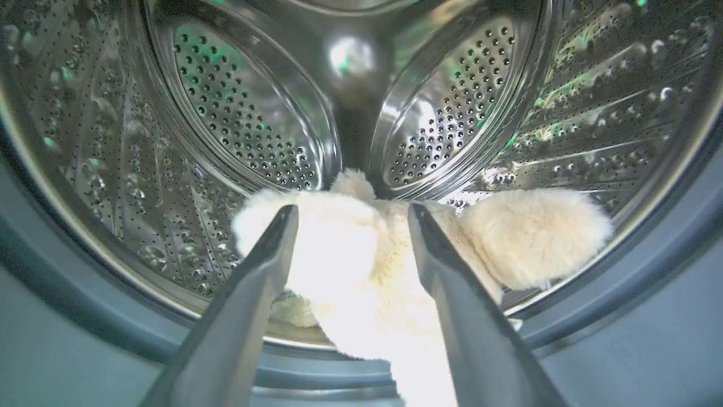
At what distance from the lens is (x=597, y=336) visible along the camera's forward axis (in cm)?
15.5

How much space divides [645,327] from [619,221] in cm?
6.3

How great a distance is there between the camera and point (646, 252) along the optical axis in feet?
0.492

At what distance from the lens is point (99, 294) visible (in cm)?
12.4

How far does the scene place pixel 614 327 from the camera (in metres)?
0.151

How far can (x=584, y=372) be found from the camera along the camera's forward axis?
15.0 cm

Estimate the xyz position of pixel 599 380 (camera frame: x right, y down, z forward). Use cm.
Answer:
(13.5, 10.1, 14.4)

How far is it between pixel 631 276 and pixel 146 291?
10.87 inches

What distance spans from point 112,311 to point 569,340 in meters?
0.254

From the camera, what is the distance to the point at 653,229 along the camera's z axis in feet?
0.494

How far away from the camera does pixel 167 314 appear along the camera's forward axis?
151mm

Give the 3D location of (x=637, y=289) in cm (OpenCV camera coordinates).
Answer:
(16.2, 5.2, 14.9)

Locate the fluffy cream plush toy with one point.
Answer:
(531, 237)

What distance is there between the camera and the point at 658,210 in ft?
0.493

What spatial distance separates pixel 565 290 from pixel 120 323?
10.23 inches
